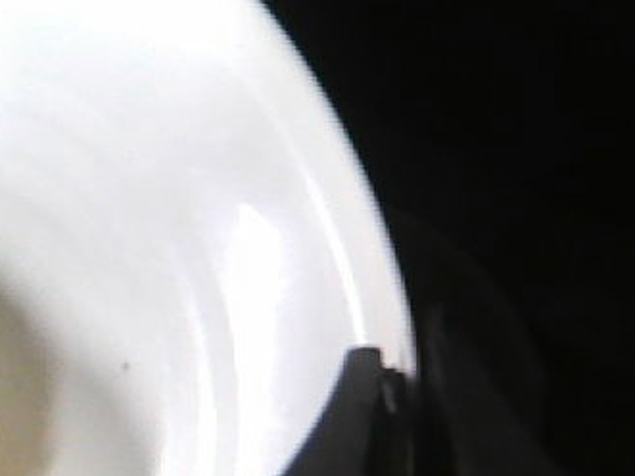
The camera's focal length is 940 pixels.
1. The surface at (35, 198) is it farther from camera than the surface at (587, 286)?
Nope.
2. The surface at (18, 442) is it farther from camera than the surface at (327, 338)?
Yep.
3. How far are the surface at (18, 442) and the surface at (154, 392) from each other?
25 millimeters.
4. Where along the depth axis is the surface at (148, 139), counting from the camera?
148 millimeters.
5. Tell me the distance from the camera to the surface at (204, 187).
144 millimeters.
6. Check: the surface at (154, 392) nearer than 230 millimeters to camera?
Yep.
